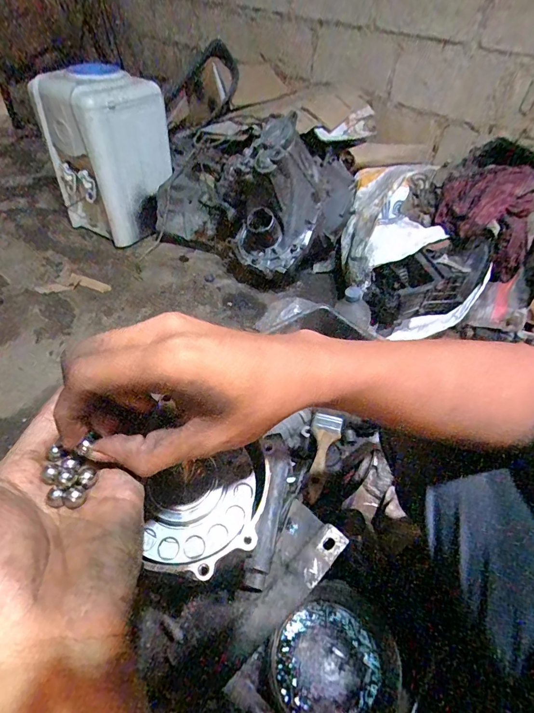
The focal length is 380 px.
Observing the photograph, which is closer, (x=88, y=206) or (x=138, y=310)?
(x=138, y=310)

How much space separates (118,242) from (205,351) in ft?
4.462

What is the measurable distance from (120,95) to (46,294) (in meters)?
0.630

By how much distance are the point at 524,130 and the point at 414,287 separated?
0.726m

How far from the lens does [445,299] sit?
1114mm

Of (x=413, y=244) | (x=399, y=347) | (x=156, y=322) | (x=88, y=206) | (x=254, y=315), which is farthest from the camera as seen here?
(x=88, y=206)

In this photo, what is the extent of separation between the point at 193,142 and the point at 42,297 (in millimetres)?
744

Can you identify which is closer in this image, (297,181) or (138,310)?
(297,181)

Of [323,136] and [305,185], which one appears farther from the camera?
[323,136]

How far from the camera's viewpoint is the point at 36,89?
1103mm

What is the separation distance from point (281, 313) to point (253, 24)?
1396mm

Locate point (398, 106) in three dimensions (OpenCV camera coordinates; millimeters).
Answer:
(477, -907, 1394)

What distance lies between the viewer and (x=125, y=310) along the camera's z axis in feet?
3.983

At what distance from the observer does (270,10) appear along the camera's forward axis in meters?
1.537

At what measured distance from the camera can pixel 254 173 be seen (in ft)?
3.467

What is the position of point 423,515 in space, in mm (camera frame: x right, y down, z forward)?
(157, 160, 386)

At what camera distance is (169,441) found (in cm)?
20.1

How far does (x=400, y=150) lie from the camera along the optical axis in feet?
4.585

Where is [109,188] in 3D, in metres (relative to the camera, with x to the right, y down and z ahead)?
(-0.522, -0.554, 1.269)

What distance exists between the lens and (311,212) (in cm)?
113.6

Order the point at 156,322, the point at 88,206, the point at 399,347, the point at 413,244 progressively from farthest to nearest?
the point at 88,206 > the point at 413,244 > the point at 399,347 > the point at 156,322

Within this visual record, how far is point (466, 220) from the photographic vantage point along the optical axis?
3.404 ft

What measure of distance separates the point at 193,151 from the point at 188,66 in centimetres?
35.1
